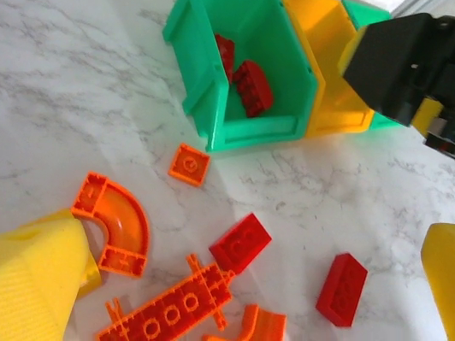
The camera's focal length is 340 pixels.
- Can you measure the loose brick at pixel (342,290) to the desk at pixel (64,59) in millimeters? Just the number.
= 339
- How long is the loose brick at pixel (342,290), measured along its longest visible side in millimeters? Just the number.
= 65
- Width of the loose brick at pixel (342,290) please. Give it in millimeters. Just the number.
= 38
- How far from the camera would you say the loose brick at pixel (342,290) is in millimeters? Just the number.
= 323
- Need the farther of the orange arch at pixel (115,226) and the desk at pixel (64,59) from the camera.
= desk
